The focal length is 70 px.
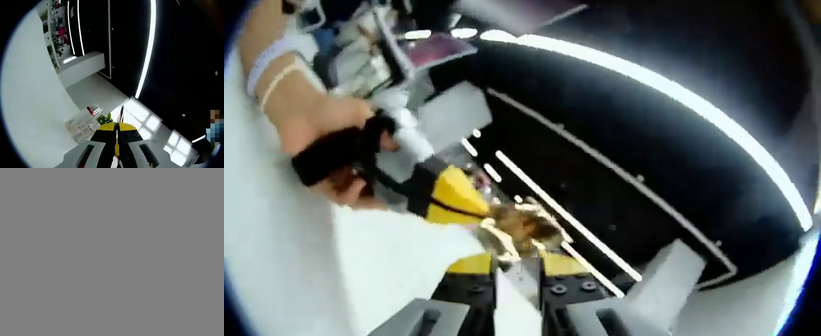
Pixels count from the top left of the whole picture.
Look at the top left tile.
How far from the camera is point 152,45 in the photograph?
4.297 ft

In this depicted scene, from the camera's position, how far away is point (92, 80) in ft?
12.359

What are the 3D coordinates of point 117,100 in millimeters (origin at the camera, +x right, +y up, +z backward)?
(77, -473, -2971)

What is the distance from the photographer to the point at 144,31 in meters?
1.454

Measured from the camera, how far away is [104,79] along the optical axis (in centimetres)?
384.2

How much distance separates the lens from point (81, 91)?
3203 mm

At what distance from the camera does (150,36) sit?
1193 millimetres

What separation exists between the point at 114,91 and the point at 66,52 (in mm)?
4740

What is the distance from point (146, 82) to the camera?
7.688 feet

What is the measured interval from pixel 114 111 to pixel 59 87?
2.301m

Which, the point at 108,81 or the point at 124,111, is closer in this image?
the point at 124,111

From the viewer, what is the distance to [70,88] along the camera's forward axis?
3.287m

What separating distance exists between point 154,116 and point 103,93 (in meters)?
2.318

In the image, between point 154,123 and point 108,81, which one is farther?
point 108,81

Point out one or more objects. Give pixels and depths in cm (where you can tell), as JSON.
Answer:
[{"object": "small green plant", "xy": [103, 119], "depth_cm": 94.6}, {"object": "clear storage box", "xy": [83, 122]}, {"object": "red-topped product", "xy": [91, 110], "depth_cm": 29.1}, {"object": "white table", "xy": [34, 104]}]

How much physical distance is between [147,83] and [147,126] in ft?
5.059

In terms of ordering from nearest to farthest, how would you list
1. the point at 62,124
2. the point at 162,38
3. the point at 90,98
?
the point at 62,124, the point at 162,38, the point at 90,98

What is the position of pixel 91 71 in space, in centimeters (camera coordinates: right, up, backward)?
(-101.8, 67.9, -294.4)
